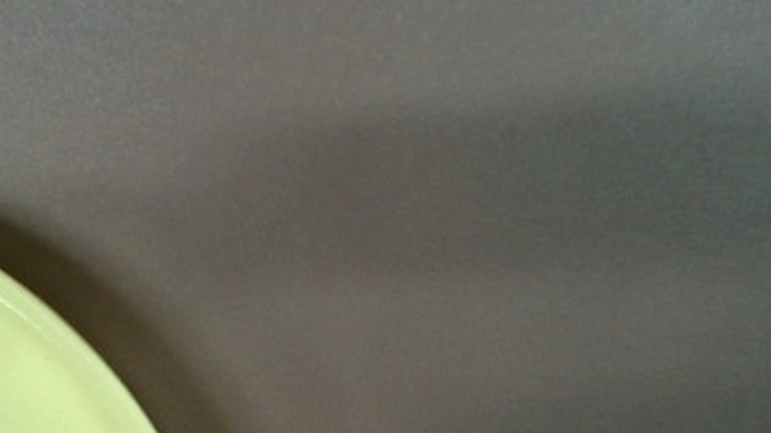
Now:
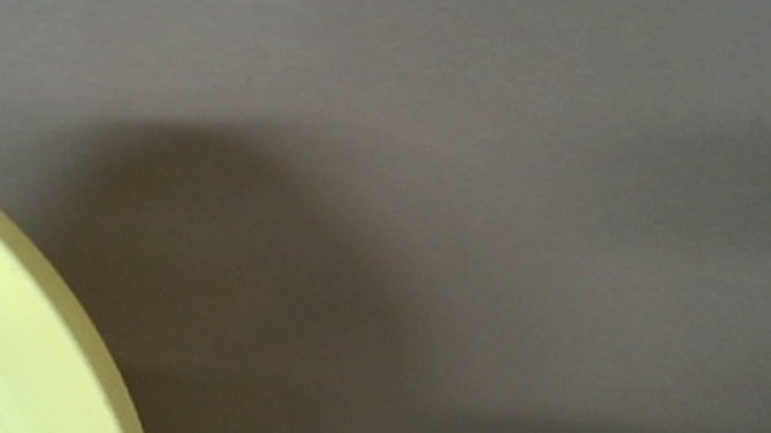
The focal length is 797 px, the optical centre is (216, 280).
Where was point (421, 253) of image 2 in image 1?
[107, 230]
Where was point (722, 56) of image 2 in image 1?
out of view
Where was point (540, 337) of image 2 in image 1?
[291, 323]
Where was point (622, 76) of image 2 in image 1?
out of view
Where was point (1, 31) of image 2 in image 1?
out of view
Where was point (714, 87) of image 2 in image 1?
out of view
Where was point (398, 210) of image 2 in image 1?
[64, 172]
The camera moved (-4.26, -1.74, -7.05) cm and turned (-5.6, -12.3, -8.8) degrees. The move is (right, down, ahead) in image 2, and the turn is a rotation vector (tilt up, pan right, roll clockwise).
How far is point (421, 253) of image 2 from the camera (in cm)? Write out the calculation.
Match in image 1: (107, 230)
Lens distortion: small
Without the rotation = (107, 230) rotated by (5.6, 12.3, 8.8) degrees = (293, 148)
Parallax in x = 293 - 421 = -128 px
Pixels from centre = 293 - 216 = 77 px
Depth = (focal length · move right - pixels from centre · move ahead) / parallax = (797 · (-4.26) - 77 · (-7.05)) / (-128) = (-3395.22 - (-542.85)) / (-128) = -2852.37 / (-128) = 22.3 cm
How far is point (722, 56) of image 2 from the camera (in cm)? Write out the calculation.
Match in image 1: out of view, so can't triangulate
Depth by eye ≈ 18.6 cm
